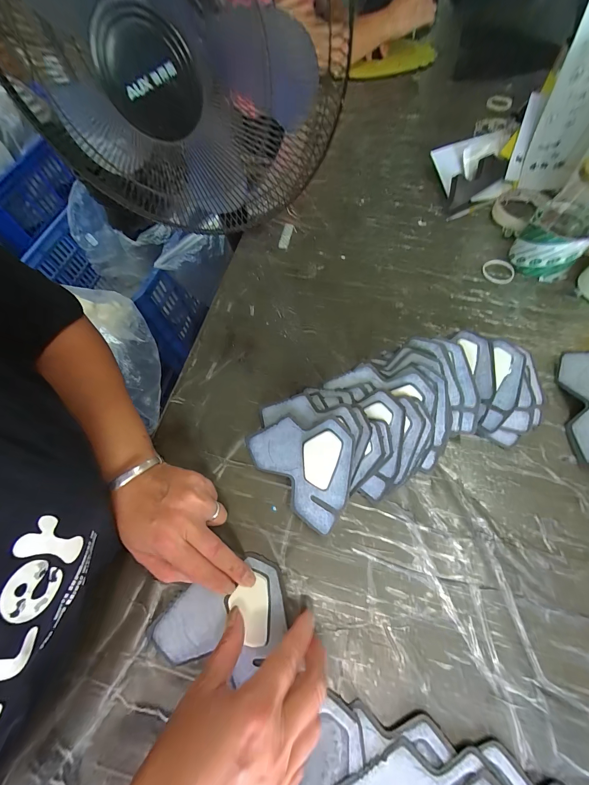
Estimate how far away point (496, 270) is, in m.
0.423
